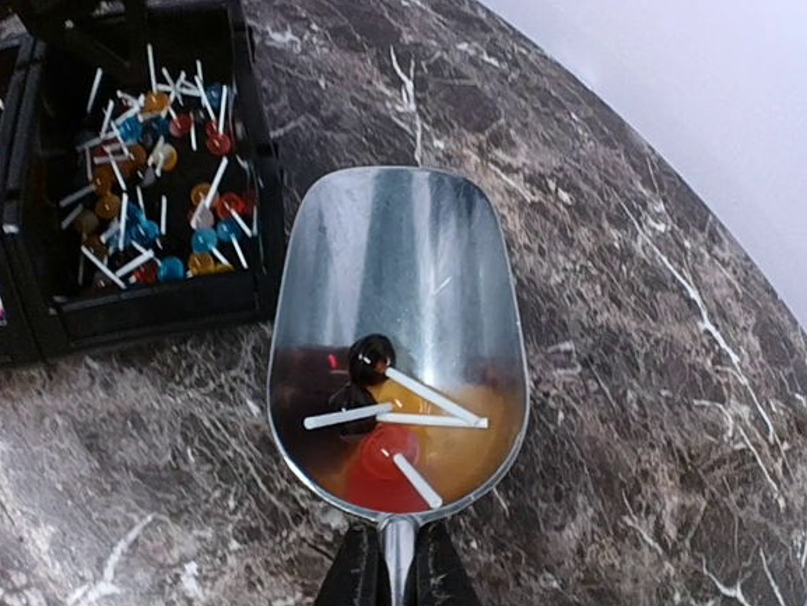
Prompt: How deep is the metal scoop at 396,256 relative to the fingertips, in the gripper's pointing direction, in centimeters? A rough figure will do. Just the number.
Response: 6

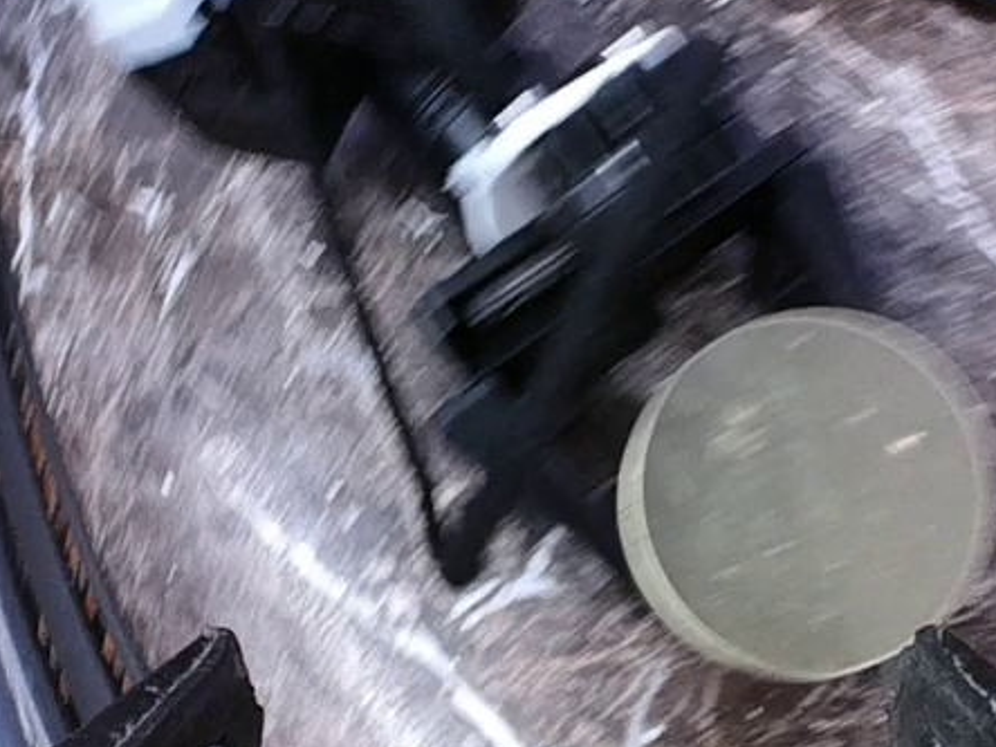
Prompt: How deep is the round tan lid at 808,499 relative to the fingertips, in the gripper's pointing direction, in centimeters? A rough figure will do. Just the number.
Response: 6

